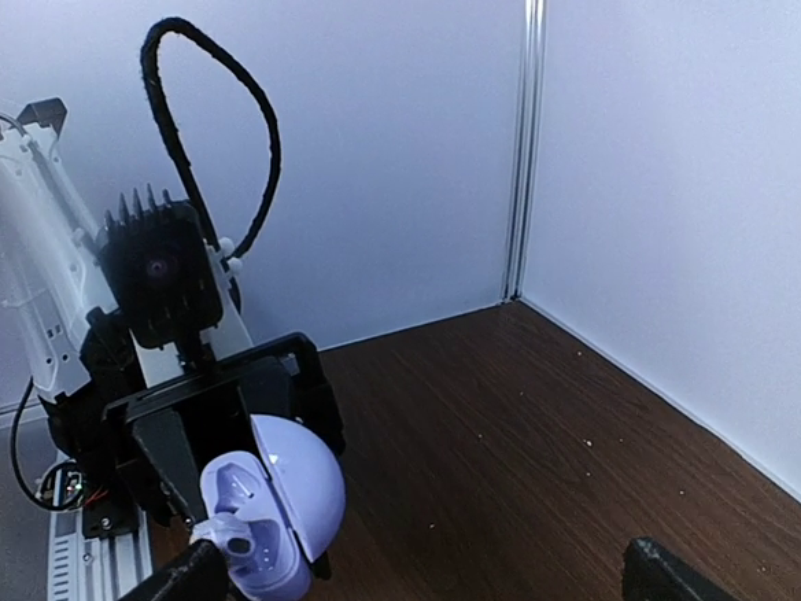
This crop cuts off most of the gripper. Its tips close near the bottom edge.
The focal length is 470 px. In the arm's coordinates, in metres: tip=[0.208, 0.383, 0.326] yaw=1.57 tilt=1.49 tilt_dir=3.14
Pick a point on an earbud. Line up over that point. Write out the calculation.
Earbud: at (228, 535)
Going straight down, the gripper lands: below the picture
Offset right in the picture: about -0.049 m
Offset up in the picture: about 0.009 m
Picture right, in the arm's axes = (cos(yaw), sin(yaw)) = (cos(1.57), sin(1.57)) = (0.001, 1.000)
Picture up, in the arm's axes = (-sin(yaw), cos(yaw)) = (-1.000, 0.001)
Move = offset right * picture right + offset up * picture up = -0.049 * (0.001, 1.000) + 0.009 * (-1.000, 0.001) = (-0.009, -0.049) m
Goal = tip + move = (0.208, 0.383) + (-0.009, -0.049) = (0.199, 0.334) m
Distance to move = sqrt((-0.009)^2 + (-0.049)^2) = 0.050 m
Already lined up (within 0.02 m)? 0.050 >= 0.02, so no
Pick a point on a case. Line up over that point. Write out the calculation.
Case: at (283, 494)
Going straight down, the gripper lands: below the picture
Offset right in the picture: about -0.036 m
Offset up in the picture: about 0.022 m
Picture right, in the arm's axes = (cos(yaw), sin(yaw)) = (cos(1.57), sin(1.57)) = (0.001, 1.000)
Picture up, in the arm's axes = (-sin(yaw), cos(yaw)) = (-1.000, 0.001)
Move = offset right * picture right + offset up * picture up = -0.036 * (0.001, 1.000) + 0.022 * (-1.000, 0.001) = (-0.022, -0.036) m
Goal = tip + move = (0.208, 0.383) + (-0.022, -0.036) = (0.186, 0.347) m
Distance to move = sqrt((-0.022)^2 + (-0.036)^2) = 0.042 m
Already lined up (within 0.02 m)? 0.042 >= 0.02, so no
